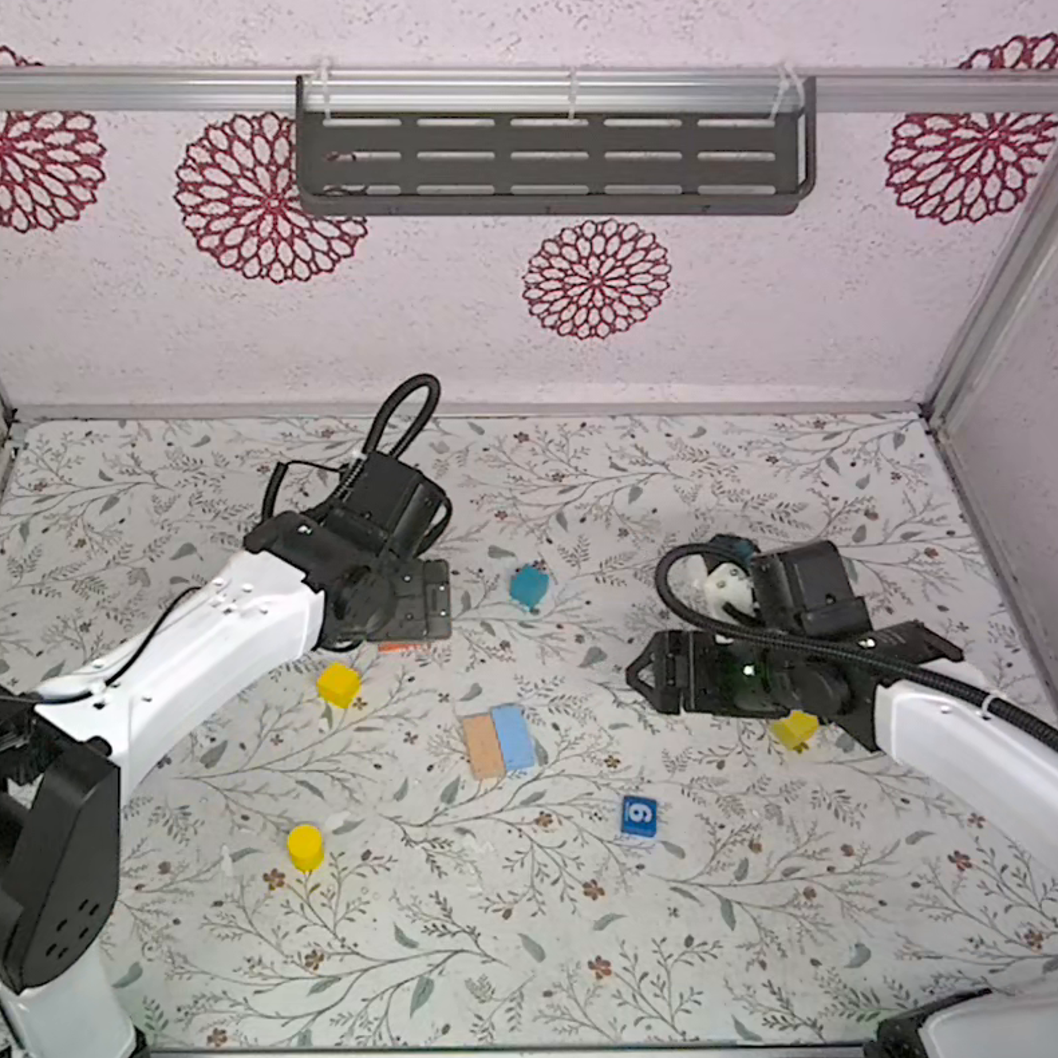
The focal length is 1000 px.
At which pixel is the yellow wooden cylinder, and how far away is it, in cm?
(304, 847), 86.8 cm
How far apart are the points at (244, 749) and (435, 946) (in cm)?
25.5
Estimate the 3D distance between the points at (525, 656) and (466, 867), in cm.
22.5
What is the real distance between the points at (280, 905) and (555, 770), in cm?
27.7
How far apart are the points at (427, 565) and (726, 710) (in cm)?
26.6
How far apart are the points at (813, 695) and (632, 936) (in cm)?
31.9
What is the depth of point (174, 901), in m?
0.861
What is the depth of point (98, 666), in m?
0.517
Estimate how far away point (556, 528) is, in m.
1.133
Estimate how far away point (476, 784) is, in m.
0.931
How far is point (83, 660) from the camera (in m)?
1.017
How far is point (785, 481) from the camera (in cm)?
117.7
